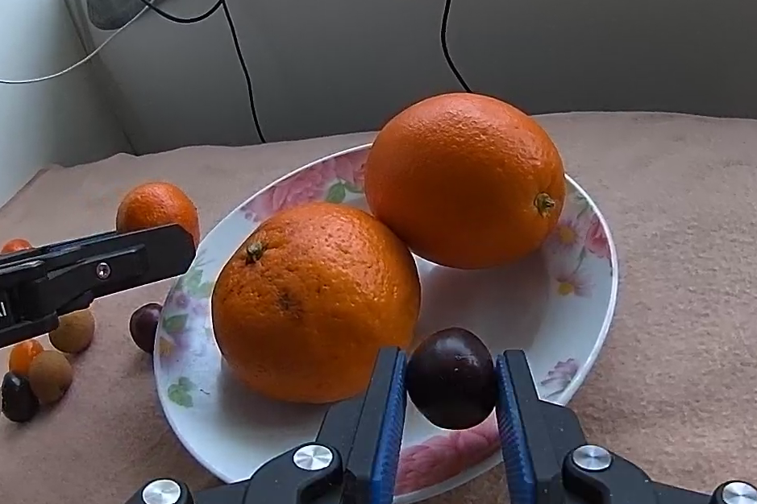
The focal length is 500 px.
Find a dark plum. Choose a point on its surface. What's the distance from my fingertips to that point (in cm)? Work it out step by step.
Where the fingertips would meet: at (449, 374), depth ≈ 12.9 cm
Dark plum: at (448, 370), depth ≈ 10.8 cm
Ahead = object depth − fingertip depth = 10.8 − 12.9 = -2.1 cm
Right of the fingertips ≈ 0.0 cm
Down from the fingertips ≈ -0.7 cm
Straight-line distance = √(ahead² + right² + down²) = √((-2.1)² + 0.0² + (-0.7)²) = 2.2 cm
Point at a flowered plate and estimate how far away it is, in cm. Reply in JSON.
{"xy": [546, 305], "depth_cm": 16.8}
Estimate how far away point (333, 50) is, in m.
0.44
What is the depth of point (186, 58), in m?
0.47
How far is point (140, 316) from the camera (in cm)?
20.5
